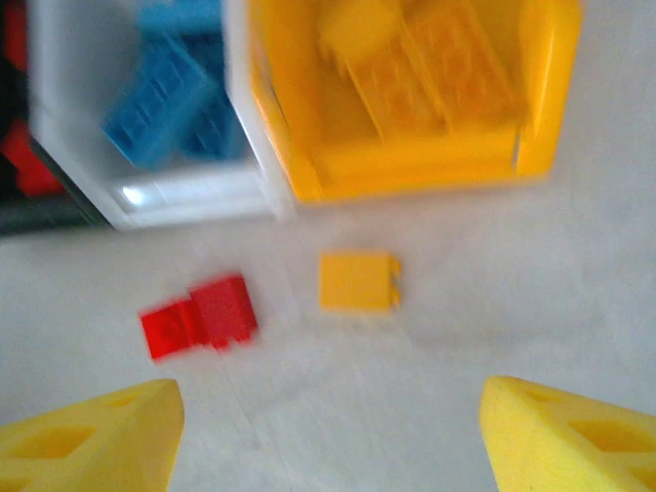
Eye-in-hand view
**Question:** Using the wrist camera's axes, express the position of the yellow bin @ (335, 156) relative to the yellow-orange bin @ (393, 148) as left/right, up/down and forward/back distances. I need it in cm.
**Answer:** left 2.6, then down 0.2, then forward 0.7

**Question:** The location of the yellow bin @ (335, 156): how do I move the yellow lego @ (356, 279) there, using the camera's left/right, up/down and forward/back? I need it in cm.
**Answer:** left 1.2, then up 6.0, then back 2.6

